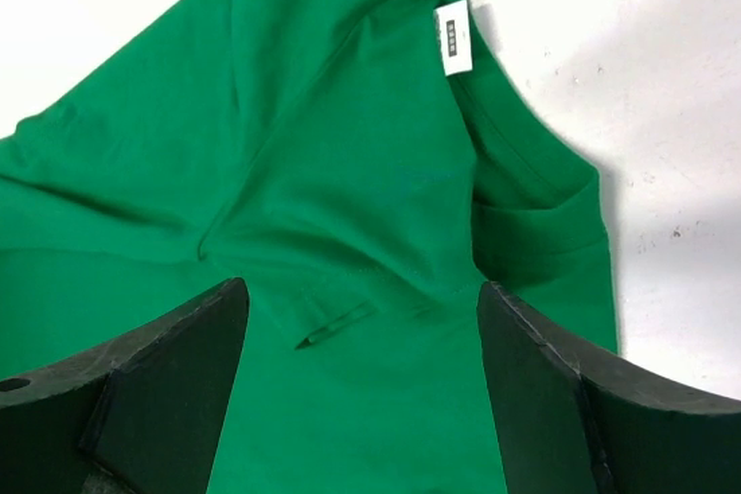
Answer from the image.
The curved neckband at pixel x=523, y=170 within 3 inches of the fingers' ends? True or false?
False

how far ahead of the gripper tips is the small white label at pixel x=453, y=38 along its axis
To be level with the small white label at pixel x=453, y=38, the gripper must still advance 13 centimetres.

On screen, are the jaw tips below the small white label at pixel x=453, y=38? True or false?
True.

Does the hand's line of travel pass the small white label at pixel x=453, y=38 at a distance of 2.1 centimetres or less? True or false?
False

